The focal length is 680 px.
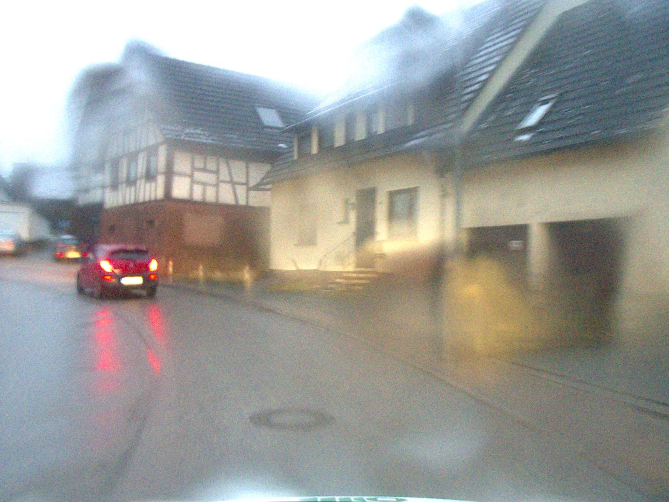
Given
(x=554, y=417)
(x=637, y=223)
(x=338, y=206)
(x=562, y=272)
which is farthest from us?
(x=338, y=206)

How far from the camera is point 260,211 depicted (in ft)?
90.1

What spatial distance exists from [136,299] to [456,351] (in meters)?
10.5

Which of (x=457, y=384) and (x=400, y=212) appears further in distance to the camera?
(x=400, y=212)

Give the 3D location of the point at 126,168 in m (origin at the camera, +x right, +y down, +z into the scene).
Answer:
(-8.96, -3.37, 28.78)

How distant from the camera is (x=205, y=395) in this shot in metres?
7.15

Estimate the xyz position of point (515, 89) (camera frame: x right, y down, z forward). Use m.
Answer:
(4.46, -3.80, 16.77)

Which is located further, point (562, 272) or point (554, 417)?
point (562, 272)

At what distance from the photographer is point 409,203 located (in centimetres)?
1914

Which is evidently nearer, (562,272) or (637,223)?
(637,223)

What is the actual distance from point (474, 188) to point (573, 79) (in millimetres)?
3116

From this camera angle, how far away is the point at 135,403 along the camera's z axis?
6.92 meters

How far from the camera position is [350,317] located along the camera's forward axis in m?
14.4

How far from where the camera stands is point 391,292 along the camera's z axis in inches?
755

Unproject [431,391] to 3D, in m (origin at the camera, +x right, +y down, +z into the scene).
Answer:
(1.06, 1.46, 7.40)

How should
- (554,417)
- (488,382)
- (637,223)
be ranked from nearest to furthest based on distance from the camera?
1. (554,417)
2. (488,382)
3. (637,223)

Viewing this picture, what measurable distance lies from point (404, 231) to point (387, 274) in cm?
125

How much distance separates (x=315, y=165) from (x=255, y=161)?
585cm

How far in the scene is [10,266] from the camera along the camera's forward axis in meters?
37.3

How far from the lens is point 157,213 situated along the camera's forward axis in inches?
1021

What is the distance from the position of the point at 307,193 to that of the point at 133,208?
26.9ft

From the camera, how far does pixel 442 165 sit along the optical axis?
1658 cm

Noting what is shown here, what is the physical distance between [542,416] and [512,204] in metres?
9.35
